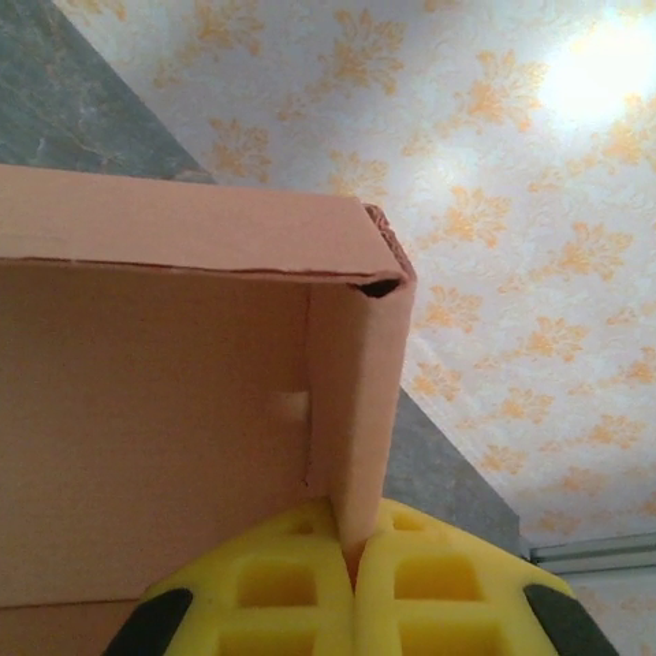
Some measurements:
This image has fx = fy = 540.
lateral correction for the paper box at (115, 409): Left
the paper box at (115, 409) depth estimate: 119 mm
